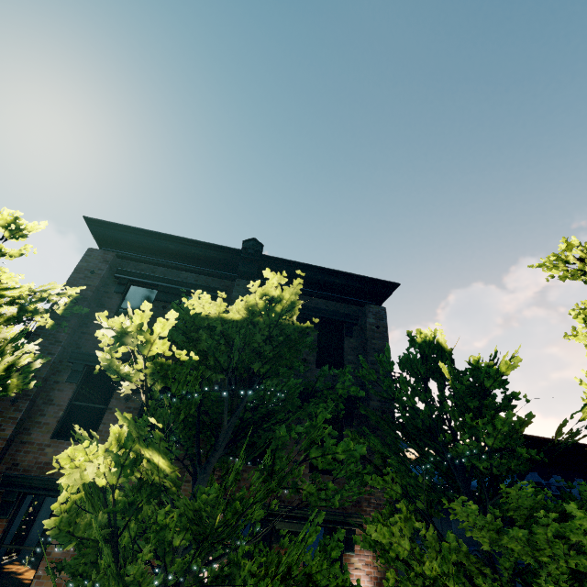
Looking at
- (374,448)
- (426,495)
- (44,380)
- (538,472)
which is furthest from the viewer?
(538,472)

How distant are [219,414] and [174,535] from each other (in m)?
3.46

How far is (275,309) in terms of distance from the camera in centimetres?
588

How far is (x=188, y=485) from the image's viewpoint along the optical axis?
726 cm

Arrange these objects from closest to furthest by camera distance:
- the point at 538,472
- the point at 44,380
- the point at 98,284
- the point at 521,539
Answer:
the point at 521,539 → the point at 44,380 → the point at 98,284 → the point at 538,472

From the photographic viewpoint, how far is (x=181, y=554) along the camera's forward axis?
15.3 feet

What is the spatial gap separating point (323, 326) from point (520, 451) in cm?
661

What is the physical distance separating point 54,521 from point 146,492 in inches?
34.2

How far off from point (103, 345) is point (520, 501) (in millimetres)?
6479

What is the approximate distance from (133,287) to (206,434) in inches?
241

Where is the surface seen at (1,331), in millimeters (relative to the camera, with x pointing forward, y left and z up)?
(7320, 7286, -949)

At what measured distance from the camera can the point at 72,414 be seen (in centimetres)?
787

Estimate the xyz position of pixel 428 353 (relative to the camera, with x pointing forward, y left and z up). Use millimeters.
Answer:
(6785, -3128, -1389)

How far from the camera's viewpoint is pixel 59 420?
7.66 meters

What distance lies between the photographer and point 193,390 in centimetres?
539

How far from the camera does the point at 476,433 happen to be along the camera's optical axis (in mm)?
5297

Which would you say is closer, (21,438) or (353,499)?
(353,499)

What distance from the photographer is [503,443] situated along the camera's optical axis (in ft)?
17.2

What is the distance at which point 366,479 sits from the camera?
6.10 metres

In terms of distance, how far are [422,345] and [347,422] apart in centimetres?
382

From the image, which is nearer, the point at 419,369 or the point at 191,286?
the point at 419,369

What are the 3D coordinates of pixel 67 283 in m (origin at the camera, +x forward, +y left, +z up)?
(9.35, 7.20, 0.31)

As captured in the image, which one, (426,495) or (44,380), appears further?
(44,380)
